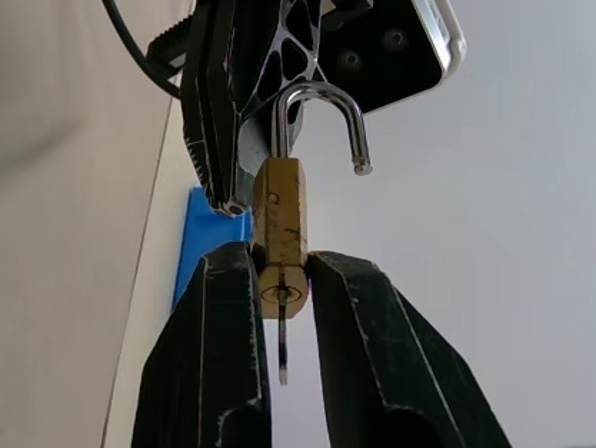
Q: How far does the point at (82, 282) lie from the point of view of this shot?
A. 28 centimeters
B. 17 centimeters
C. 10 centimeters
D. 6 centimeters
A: A. 28 centimeters
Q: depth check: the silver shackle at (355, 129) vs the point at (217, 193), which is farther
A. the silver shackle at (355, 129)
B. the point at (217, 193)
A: A. the silver shackle at (355, 129)
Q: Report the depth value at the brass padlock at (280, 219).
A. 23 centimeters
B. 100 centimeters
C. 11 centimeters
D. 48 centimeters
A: C. 11 centimeters
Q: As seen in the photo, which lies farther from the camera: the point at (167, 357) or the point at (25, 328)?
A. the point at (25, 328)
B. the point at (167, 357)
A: A. the point at (25, 328)
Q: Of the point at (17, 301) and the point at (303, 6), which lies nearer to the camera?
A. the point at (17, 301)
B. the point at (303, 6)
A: B. the point at (303, 6)
